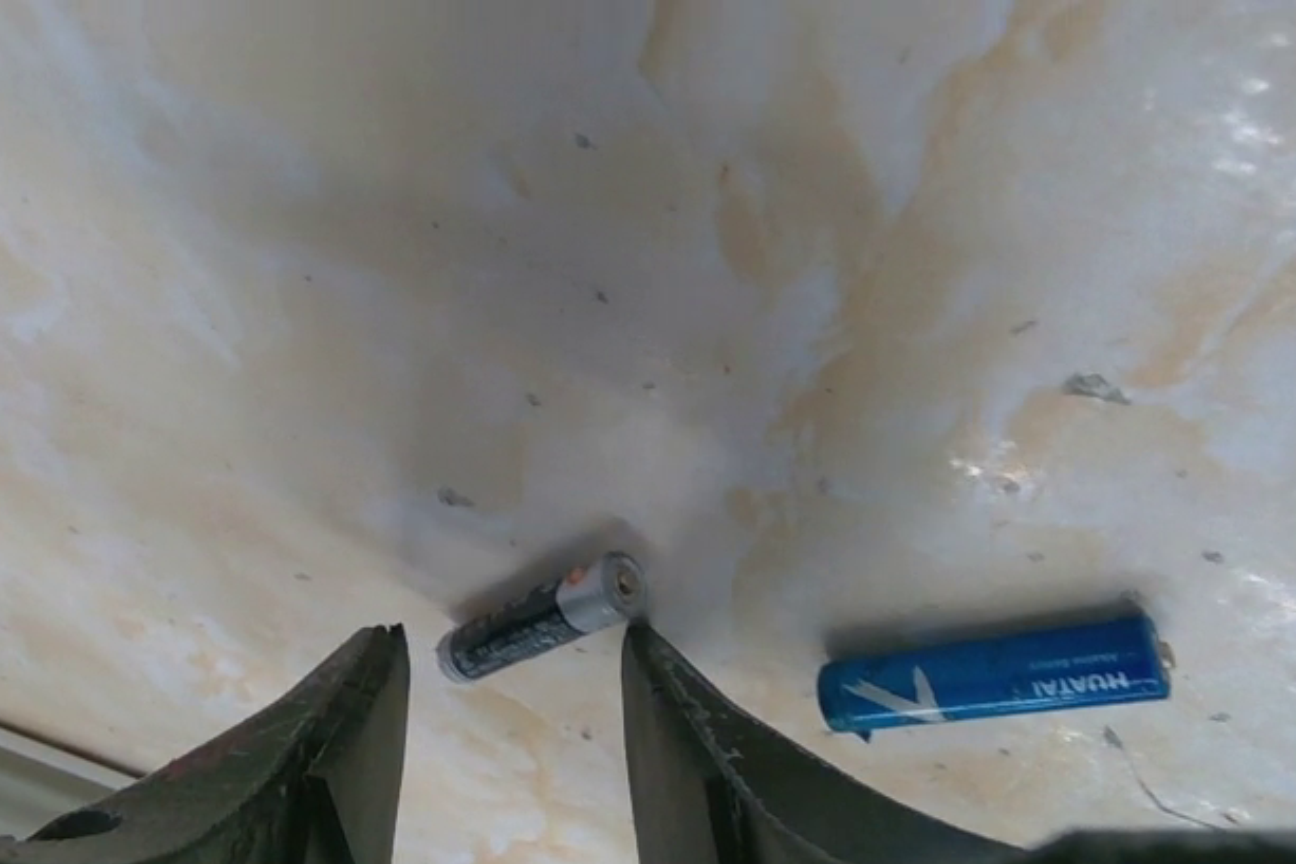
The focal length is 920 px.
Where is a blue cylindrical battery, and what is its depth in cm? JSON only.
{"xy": [1070, 666], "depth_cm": 11.1}
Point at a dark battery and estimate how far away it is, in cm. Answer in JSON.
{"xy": [590, 600], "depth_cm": 13.3}
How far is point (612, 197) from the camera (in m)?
0.098
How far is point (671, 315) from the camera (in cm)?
10.6
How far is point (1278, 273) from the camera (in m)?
0.082
